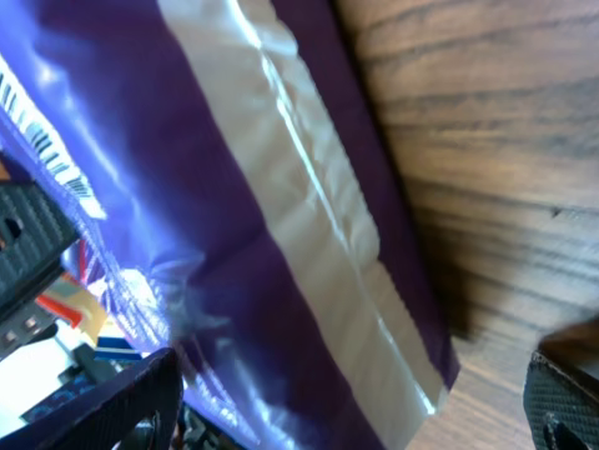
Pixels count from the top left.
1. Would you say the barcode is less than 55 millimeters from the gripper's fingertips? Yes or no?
no
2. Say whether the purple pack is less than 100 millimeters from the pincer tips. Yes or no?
yes
